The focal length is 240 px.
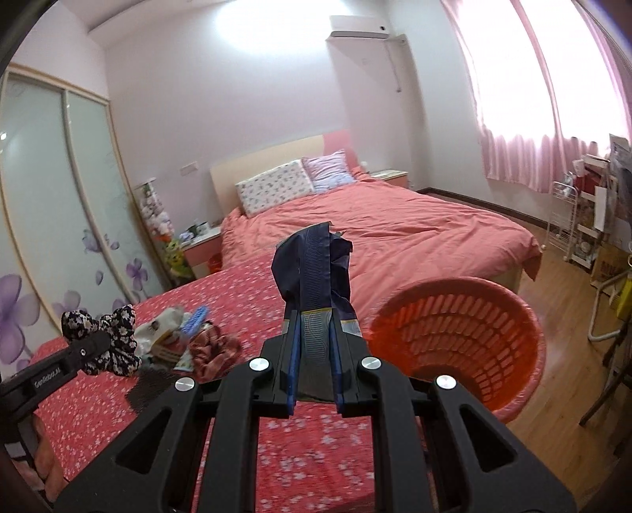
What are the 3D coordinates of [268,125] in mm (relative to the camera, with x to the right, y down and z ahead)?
(-481, -1320, 2170)

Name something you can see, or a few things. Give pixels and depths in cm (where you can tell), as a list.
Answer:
- brown-red scrunchie [213, 349]: 31.1 cm
- cluttered rack [585, 221]
- dark blue snack wrapper [312, 272]: 12.0 cm
- orange basket [458, 339]: 40.1 cm

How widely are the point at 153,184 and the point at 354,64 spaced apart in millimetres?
2570

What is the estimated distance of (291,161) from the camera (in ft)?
7.477

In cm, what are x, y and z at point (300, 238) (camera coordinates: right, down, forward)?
(-0.9, -1.0, 13.4)

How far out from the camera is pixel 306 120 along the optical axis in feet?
7.423

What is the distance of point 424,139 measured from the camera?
9.030 feet

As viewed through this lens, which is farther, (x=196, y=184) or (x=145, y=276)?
(x=196, y=184)

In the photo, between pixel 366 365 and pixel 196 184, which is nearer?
pixel 366 365

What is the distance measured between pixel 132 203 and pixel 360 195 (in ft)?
7.224

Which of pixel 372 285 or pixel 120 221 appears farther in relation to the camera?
pixel 120 221

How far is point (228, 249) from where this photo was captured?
1565 millimetres

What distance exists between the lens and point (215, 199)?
7.410 ft

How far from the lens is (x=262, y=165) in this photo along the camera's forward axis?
2.209m

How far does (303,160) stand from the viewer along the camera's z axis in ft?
7.463

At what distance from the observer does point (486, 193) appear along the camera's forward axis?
7.084ft

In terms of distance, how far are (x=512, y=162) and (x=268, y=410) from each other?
2620 millimetres

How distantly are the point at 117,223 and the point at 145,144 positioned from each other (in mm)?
877
